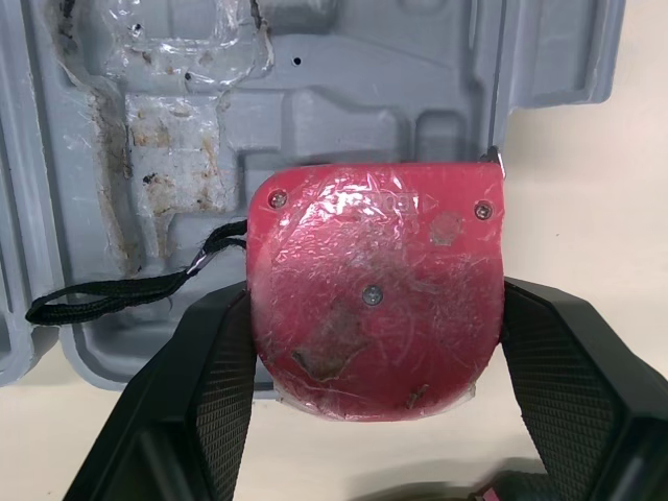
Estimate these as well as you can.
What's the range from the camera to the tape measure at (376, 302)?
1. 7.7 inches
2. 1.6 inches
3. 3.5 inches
3
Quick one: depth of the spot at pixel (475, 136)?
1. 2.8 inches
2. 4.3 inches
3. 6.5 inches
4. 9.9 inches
2
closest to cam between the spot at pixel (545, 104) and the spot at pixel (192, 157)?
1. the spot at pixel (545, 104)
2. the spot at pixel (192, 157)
1
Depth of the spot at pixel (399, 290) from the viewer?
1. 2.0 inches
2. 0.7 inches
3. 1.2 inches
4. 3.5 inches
4
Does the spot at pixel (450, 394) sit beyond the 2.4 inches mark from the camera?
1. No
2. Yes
2
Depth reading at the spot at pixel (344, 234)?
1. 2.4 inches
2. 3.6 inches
2
